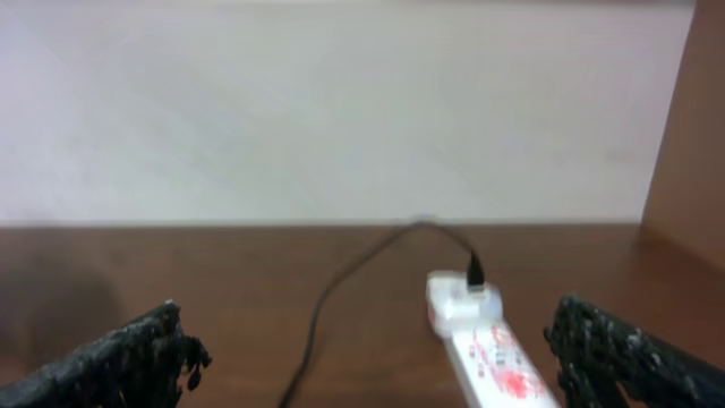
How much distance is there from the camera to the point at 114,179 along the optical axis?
2.000 ft

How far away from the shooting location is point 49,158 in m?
0.59

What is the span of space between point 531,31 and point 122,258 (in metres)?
0.71

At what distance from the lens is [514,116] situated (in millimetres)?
607

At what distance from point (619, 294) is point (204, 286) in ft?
1.77

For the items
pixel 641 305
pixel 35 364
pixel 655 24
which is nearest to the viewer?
pixel 35 364

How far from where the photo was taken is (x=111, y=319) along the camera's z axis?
419mm

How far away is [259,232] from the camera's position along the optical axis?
2.060 ft

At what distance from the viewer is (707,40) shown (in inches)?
21.17

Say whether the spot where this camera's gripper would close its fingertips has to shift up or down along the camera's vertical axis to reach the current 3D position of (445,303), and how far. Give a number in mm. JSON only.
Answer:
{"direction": "down", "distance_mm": 64}

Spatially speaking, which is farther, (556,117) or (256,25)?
(556,117)

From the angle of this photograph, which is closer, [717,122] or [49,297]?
[49,297]

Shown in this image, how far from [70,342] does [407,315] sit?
363mm

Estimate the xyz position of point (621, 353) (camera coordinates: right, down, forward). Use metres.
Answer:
(0.050, 0.029, 0.070)

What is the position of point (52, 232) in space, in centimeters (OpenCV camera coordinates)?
(-52.4, 5.2, 62.3)

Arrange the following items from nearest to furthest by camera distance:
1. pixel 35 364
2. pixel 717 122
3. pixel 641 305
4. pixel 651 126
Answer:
pixel 35 364
pixel 641 305
pixel 717 122
pixel 651 126

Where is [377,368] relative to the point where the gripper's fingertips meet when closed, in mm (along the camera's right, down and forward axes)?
(18, 126, 260)

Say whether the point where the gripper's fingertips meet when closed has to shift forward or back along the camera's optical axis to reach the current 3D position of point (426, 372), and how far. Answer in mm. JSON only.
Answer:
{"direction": "forward", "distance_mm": 257}

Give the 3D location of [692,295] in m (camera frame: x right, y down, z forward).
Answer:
(0.428, 0.119, 0.467)

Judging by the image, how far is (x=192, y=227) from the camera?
0.65 meters

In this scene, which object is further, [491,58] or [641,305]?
[491,58]

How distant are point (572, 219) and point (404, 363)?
491 millimetres

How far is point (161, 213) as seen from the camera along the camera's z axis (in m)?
0.63

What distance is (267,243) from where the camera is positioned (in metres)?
0.59

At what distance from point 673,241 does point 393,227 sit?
463 mm

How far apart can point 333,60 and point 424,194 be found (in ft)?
0.88

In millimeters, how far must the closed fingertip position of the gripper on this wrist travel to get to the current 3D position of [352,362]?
296
